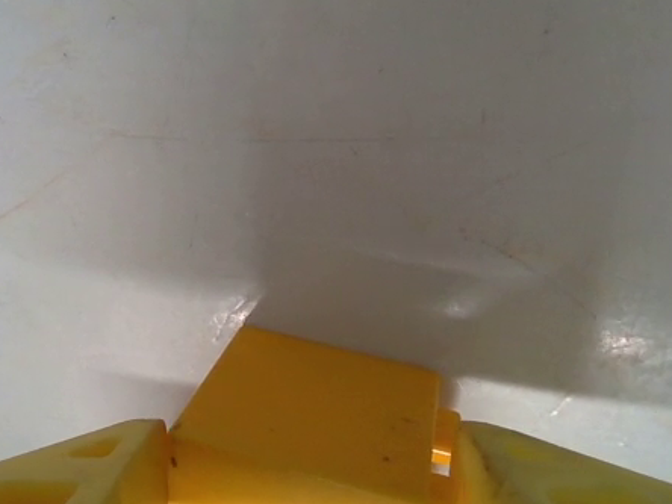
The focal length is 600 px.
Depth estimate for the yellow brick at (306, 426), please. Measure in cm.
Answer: Looks like 9.3 centimeters.
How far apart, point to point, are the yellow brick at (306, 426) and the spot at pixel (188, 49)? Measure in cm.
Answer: That's roughly 6.4 centimeters.
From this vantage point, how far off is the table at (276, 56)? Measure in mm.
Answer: Maybe 93 millimeters.
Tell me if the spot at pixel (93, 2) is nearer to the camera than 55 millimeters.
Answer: Nope.
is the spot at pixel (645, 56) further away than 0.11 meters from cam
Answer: Nope.
